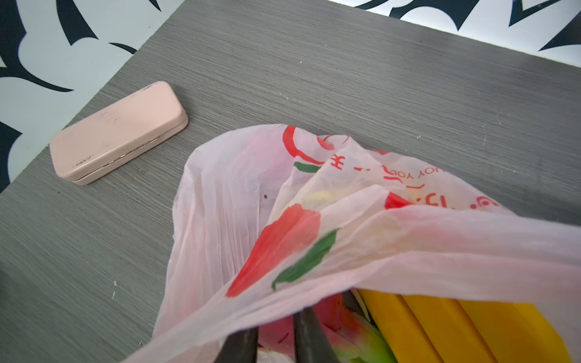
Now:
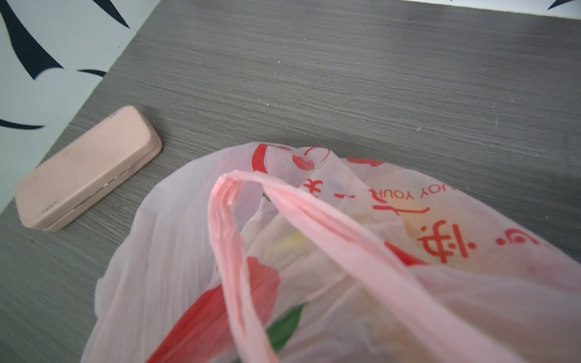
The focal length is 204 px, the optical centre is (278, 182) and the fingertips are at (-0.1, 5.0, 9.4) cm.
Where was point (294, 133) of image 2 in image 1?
[309, 126]
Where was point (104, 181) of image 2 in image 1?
[137, 144]
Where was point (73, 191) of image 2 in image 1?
[108, 149]
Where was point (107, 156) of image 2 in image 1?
[141, 122]
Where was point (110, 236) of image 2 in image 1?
[134, 196]
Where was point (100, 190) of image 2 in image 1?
[130, 153]
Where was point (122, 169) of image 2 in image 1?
[153, 136]
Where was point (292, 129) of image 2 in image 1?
[307, 122]
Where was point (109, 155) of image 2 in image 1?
[143, 121]
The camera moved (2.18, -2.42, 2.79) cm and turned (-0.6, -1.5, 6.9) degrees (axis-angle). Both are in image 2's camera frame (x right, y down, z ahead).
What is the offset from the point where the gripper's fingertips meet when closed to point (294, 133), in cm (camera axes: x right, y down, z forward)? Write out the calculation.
Same point in image 1: (309, 126)
Lens distortion: small, but non-square pixels can throw off triangulation
Depth ≈ 25.6 cm
Right of the camera ≈ 2.0 cm
Down from the camera ≈ -5.8 cm
From the fingertips = (right, down, depth) − fingertips = (2.0, -5.8, 25.6) − (-0.1, 5.0, 9.4) = (2.1, -10.8, 16.2) cm
If I closed now, would that point be between the fingertips? no
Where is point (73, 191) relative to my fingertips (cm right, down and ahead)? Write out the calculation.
Same point in image 1: (108, 149)
Lens distortion: small
Without the rotation = (108, 149) rotated by (0.6, 1.5, -6.9) degrees = (114, 167)
Disparity in x = 114 − 73 = 41 px
Pixels from centre = 114 − 278 = -164 px
Depth = (focal length × move right − pixels from centre × move ahead) / disparity = (204 × 2.18 − (-164) × 2.79) / 41 = (444.72 − (-457.56)) / 41 = 902.28 / 41 = 22.0 cm
Right of the camera = (x − centre x) × depth / focal length = (73 − 278) × 22.0 / 204 = -22.1 cm
Down from the camera = (y − centre y) × depth / focal length = (191 − 182) × 22.0 / 204 = 1.0 cm
From the fingertips = (right, down, depth) − fingertips = (-22.1, 1.0, 22.0) − (-0.1, 5.0, 9.4) = (-22.0, -4.0, 12.6) cm
If I closed now, would that point be between the fingertips? no
